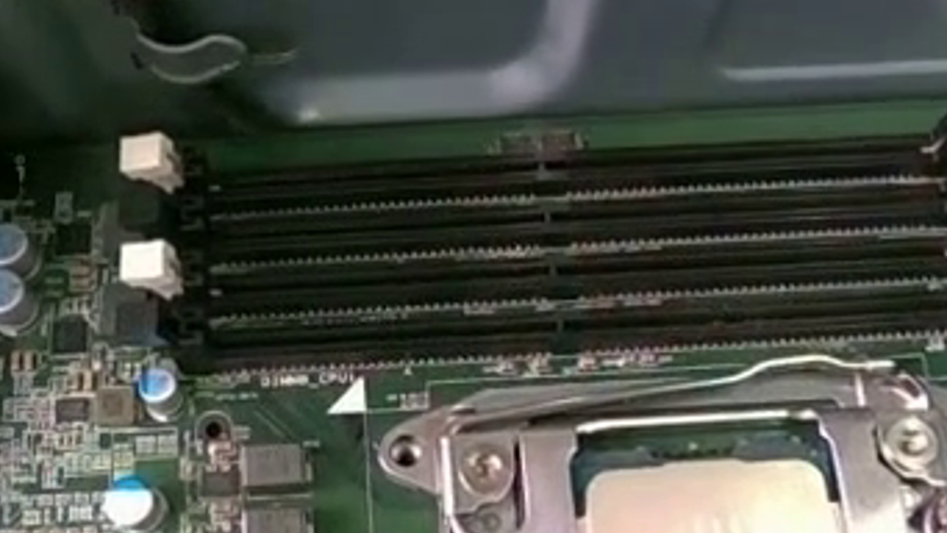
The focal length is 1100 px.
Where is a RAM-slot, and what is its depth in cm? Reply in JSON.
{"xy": [579, 215], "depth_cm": 19.4}
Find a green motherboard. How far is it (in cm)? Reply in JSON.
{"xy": [40, 509], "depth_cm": 18.2}
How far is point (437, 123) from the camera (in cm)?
20.4
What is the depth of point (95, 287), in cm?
19.4
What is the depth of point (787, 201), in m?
0.194
